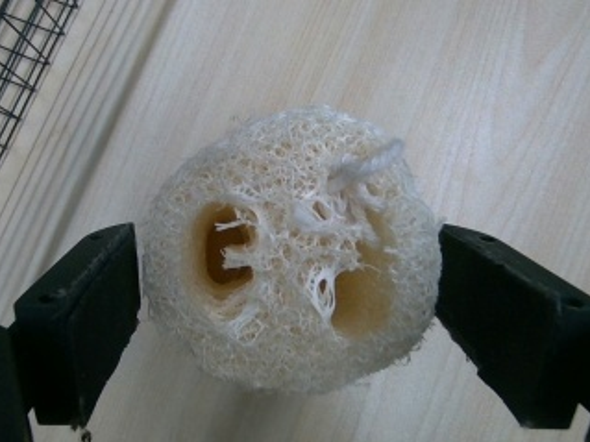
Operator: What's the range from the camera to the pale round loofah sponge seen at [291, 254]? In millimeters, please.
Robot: Approximately 82 mm
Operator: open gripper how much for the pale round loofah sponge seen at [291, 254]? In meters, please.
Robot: Approximately 0.059 m
